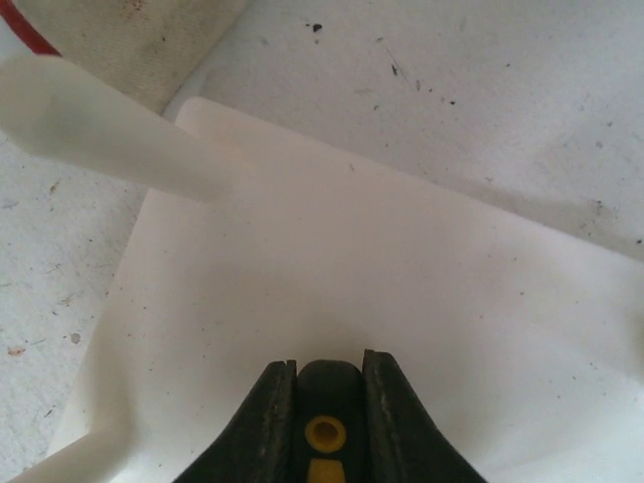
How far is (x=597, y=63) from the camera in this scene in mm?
105

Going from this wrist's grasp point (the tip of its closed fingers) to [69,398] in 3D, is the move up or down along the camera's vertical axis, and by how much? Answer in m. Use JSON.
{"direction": "down", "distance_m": 0.019}

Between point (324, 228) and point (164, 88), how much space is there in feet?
0.206

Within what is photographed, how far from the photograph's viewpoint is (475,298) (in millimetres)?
97

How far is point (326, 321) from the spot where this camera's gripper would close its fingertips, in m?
0.017

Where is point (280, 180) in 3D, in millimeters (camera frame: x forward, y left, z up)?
(108, 11, 16)

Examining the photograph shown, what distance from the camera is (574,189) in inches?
4.10

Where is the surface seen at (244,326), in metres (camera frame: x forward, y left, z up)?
(0.115, 0.022, -0.025)

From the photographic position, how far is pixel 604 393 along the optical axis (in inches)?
3.53

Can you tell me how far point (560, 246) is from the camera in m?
0.096

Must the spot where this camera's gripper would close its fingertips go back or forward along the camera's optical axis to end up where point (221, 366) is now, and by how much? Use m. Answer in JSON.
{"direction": "forward", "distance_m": 0.019}

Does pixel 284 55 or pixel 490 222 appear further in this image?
pixel 284 55

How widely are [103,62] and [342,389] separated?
0.367 ft

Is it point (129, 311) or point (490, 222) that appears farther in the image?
point (129, 311)

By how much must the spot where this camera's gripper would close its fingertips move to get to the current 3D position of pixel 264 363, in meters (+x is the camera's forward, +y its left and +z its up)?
(0.017, 0.017, -0.003)

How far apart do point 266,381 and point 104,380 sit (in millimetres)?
74

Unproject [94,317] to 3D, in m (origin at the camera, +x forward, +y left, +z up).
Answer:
(0.126, 0.073, -0.025)

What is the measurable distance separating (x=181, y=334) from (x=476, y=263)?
3.40 inches

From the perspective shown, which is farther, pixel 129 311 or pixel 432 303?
pixel 129 311

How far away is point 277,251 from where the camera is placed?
0.113 m

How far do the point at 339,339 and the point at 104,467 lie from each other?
80 millimetres

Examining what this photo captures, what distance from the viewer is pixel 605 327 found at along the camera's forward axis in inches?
3.60

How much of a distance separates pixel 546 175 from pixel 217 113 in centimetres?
9.5

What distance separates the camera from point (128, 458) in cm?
11.8

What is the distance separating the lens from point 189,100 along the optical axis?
0.122 m
